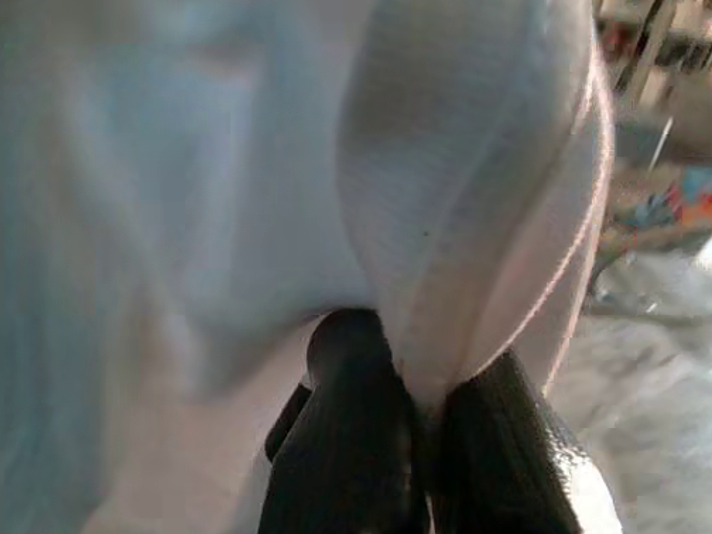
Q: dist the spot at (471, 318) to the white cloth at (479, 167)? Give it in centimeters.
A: Around 1.6 centimeters, point to point.
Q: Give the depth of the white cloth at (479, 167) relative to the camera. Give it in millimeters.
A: Approximately 56 millimeters.
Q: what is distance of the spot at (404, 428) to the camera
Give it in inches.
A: Estimated at 2.4 inches.
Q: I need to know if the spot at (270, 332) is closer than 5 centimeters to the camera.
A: no
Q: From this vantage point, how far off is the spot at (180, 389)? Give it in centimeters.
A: Around 11.8 centimeters.
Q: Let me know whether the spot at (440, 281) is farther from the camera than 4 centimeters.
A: yes
